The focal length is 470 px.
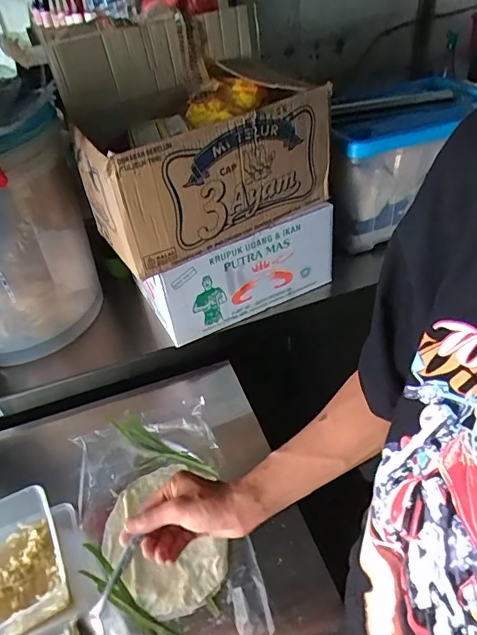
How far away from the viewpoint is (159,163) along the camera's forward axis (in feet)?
2.268

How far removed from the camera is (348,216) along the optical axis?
3.373 feet

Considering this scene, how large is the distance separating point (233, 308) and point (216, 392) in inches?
7.87

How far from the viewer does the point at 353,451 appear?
18.96 inches

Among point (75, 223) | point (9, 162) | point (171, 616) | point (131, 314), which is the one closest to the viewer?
point (171, 616)

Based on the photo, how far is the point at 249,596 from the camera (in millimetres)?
620

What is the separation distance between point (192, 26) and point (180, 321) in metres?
0.537

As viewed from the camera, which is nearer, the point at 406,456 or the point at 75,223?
the point at 406,456

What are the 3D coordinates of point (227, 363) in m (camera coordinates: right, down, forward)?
(-0.023, 0.098, 1.006)

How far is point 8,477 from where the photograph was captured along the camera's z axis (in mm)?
959

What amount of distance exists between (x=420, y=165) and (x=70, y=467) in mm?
996

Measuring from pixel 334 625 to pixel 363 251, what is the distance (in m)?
0.767

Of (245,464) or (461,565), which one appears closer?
(461,565)

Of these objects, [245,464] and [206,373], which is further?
[245,464]

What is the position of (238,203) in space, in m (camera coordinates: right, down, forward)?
(-0.001, -0.194, 0.803)

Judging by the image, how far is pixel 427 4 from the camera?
5.116ft

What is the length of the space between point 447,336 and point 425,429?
0.074 m

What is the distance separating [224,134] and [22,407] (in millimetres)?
632

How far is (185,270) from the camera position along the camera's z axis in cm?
83.3

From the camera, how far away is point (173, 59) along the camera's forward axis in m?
0.871

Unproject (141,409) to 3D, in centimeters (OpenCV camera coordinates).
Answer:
(-19.9, 18.9, 96.9)

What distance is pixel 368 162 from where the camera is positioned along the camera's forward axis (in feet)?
3.161

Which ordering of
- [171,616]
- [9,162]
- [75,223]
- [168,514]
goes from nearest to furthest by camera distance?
[168,514] → [171,616] → [9,162] → [75,223]
